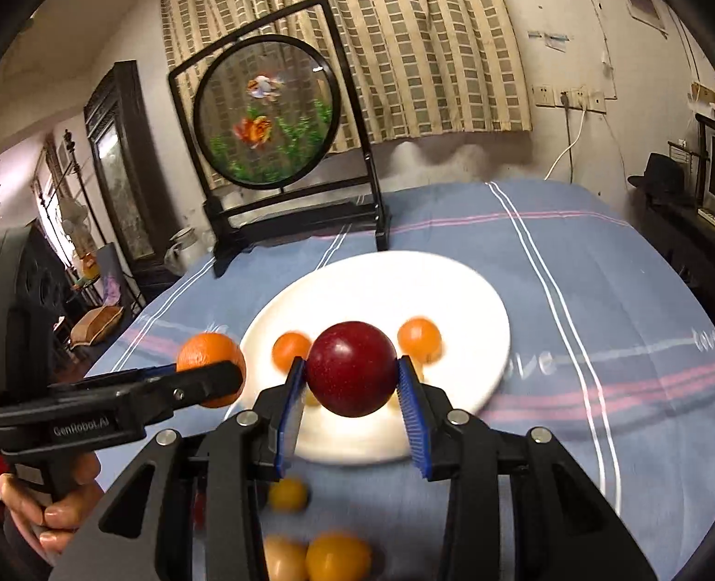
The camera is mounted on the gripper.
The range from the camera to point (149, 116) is 105.4 centimeters.
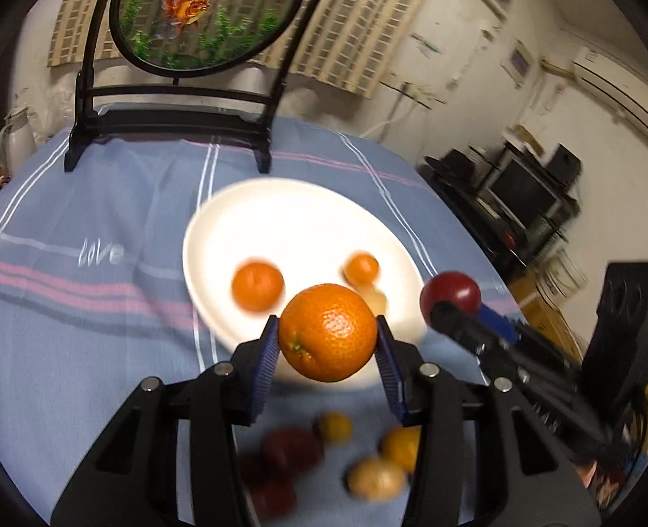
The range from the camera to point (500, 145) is 128.8 centimeters.
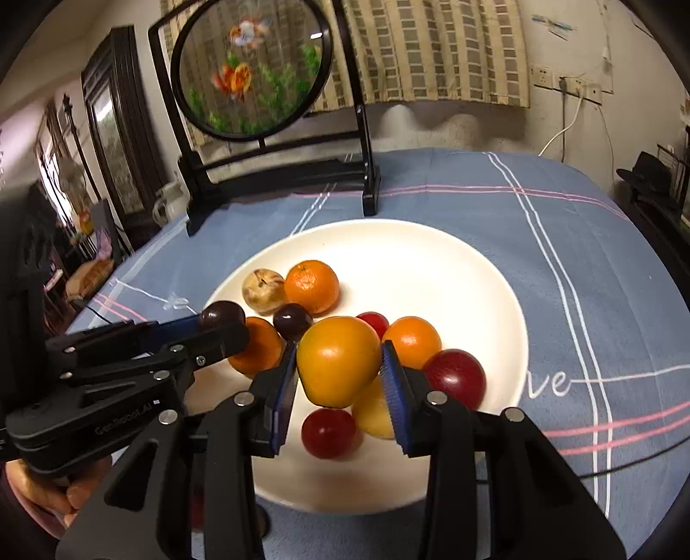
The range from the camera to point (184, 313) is 25.3 centimeters.
